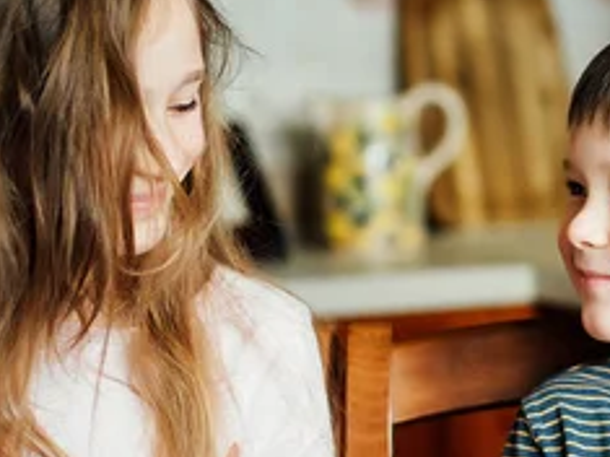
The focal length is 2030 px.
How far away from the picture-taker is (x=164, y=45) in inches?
54.2

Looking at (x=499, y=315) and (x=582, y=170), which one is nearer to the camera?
(x=582, y=170)

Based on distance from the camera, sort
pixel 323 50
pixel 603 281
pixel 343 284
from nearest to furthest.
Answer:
pixel 603 281 < pixel 343 284 < pixel 323 50

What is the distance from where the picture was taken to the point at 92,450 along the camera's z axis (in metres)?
1.40

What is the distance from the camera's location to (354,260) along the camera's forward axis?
2.80 metres

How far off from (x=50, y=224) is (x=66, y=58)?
0.36 feet

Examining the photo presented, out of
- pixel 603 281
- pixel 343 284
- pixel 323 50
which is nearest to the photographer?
pixel 603 281

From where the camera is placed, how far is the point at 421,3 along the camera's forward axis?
3.12m

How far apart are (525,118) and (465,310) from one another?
581 millimetres

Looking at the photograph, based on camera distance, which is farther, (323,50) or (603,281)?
(323,50)

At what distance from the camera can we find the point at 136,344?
4.65 feet

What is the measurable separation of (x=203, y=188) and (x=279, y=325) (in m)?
0.11

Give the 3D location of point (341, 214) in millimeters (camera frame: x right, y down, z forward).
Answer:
(52, -20, 2904)

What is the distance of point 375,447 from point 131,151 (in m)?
0.26

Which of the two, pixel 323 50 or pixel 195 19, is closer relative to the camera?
pixel 195 19

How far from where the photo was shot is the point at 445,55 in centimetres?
311

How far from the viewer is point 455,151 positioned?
303 cm

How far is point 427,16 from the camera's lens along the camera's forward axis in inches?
123

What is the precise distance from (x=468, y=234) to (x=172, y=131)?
169 centimetres

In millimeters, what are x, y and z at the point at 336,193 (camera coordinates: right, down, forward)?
(45, -50, 2914)

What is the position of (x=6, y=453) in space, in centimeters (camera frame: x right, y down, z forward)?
(-19, 14, 130)

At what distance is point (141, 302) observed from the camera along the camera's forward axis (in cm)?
141

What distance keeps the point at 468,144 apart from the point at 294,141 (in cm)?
27
